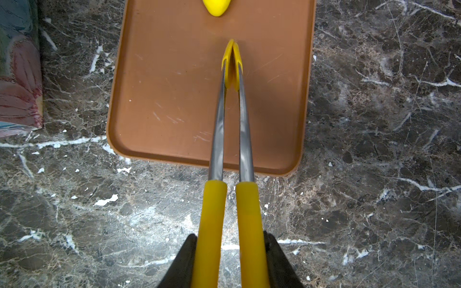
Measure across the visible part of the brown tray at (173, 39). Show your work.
True size ~ 27.7 cm
Opposite edges: (116, 69), (307, 88)
Size in pixels = sqrt((307 - 116)**2 + (88 - 69)**2) = 192 px
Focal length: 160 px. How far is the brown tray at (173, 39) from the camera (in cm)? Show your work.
Distance from the camera = focal length * true size / size in pixels = 160 * 27.7 / 192 = 23.1 cm
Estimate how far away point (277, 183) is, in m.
0.24
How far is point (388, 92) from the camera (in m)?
0.26
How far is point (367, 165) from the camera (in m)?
0.25
